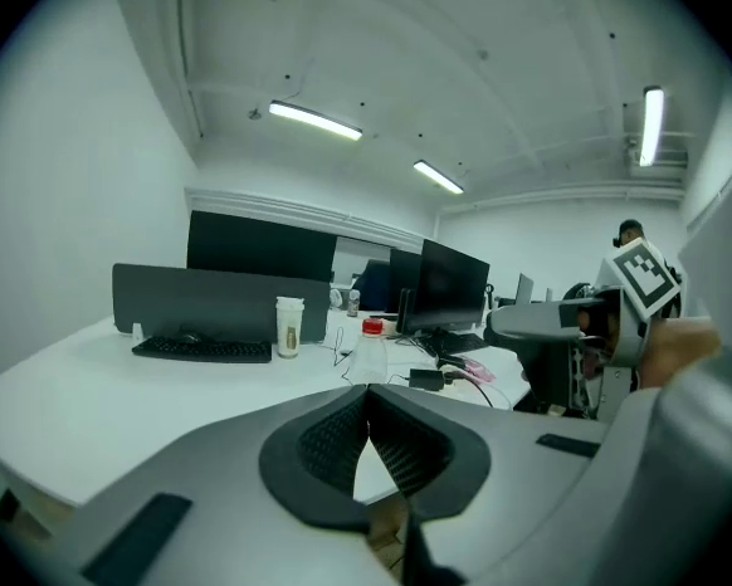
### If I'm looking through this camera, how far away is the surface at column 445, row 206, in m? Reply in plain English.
The distance between the lens and the surface at column 445, row 206 is 4.102 metres.

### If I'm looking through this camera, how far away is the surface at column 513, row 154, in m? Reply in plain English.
The distance between the lens and the surface at column 513, row 154 is 2.227 metres.

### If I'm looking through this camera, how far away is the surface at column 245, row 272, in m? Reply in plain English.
The distance between the lens and the surface at column 245, row 272 is 0.667 metres.

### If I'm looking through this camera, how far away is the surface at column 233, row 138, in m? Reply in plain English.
The distance between the lens and the surface at column 233, row 138 is 2.198 metres.

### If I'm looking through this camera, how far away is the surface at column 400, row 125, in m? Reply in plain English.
The distance between the lens and the surface at column 400, row 125 is 2.285 metres.

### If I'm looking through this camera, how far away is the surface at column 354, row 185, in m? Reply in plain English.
The distance between the lens and the surface at column 354, row 185 is 3.302 metres.

